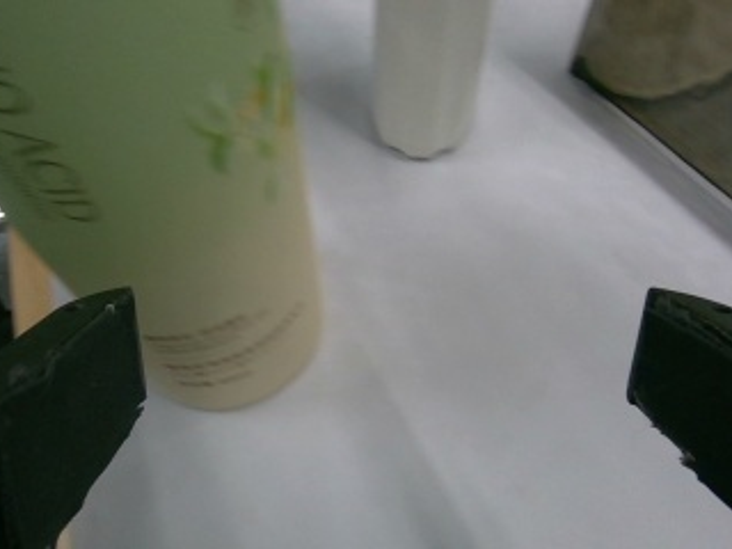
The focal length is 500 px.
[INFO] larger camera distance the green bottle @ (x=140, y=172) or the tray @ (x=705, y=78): tray
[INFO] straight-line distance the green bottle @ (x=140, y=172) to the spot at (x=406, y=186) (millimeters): 172
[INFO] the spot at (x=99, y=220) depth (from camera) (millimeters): 103
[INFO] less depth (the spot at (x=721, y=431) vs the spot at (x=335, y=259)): spot at (x=721, y=431)
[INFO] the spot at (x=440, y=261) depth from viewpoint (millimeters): 226
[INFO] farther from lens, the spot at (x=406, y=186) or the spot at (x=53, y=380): spot at (x=406, y=186)
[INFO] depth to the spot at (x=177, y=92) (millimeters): 91
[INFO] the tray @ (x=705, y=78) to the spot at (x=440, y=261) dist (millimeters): 145
